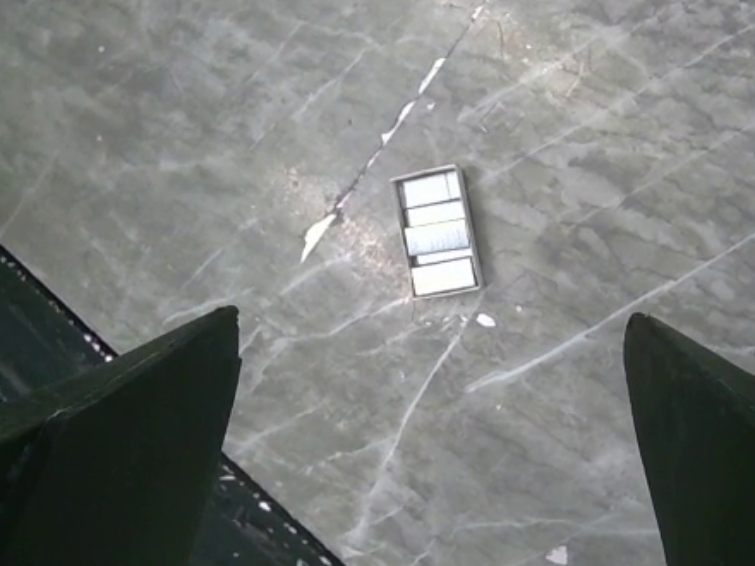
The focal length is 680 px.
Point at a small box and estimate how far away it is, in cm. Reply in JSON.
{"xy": [434, 215], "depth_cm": 29.3}
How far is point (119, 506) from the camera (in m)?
0.097
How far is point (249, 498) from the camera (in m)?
0.324
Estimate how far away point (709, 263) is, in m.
0.273
